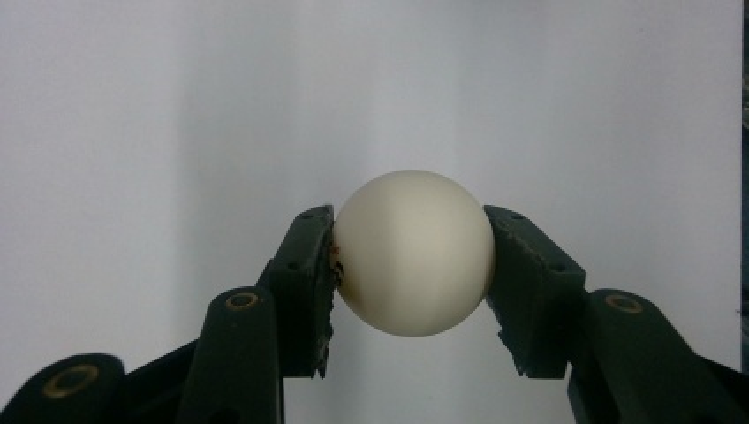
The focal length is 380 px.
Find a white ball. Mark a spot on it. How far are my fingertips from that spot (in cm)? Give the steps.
Where the fingertips would meet: at (407, 237), depth ≈ 11.4 cm
White ball: at (412, 257), depth ≈ 7.1 cm
Forward = object depth − fingertip depth = 7.1 − 11.4 = -4.3 cm
Right of the fingertips ≈ -0.3 cm
Down from the fingertips ≈ 0.1 cm
Total distance = √(forward² + right² + down²) = √((-4.3)² + (-0.3)² + 0.1²) = 4.3 cm
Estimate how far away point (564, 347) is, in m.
0.064
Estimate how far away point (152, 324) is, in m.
0.249
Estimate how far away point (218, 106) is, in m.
0.242
